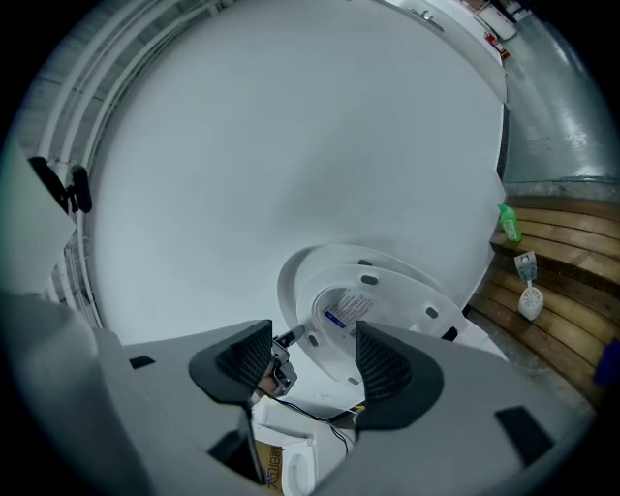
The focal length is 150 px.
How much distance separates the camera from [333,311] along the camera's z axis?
443 mm

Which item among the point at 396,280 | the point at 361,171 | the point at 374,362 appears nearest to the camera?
the point at 374,362

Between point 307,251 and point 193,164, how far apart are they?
0.543 m

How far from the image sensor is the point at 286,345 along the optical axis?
31.1 centimetres

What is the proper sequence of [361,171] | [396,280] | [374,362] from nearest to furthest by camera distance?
[374,362] < [396,280] < [361,171]

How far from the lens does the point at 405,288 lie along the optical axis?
383 millimetres

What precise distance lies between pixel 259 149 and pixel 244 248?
1.110ft

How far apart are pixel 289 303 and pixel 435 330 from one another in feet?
1.587

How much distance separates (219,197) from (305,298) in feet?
1.484

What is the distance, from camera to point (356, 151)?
424mm

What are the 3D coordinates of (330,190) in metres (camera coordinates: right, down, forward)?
(0.060, -0.192, 0.448)

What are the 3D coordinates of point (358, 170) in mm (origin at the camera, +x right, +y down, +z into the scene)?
(154, -261, 437)

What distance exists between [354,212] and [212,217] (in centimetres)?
48.7

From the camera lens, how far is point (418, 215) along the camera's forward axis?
456 mm

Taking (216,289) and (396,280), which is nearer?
(396,280)

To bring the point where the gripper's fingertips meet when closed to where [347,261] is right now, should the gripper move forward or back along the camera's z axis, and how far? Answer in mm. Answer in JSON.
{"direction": "forward", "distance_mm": 308}

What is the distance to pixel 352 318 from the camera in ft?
1.426

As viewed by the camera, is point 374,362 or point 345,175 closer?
point 374,362

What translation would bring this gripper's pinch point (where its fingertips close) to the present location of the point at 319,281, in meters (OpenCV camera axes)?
(0.028, 0.042, 0.331)

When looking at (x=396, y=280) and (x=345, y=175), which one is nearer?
(x=396, y=280)

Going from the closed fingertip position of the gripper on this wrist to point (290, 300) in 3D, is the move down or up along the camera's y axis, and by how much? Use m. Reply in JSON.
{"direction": "down", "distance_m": 0.110}

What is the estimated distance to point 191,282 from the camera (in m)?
0.494

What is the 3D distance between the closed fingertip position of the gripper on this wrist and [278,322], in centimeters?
45.1

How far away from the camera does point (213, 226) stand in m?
0.457

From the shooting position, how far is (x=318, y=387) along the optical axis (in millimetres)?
486

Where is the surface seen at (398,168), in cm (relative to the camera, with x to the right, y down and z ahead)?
(30.3, -28.9, 43.2)

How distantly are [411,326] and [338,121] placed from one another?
2.410 feet
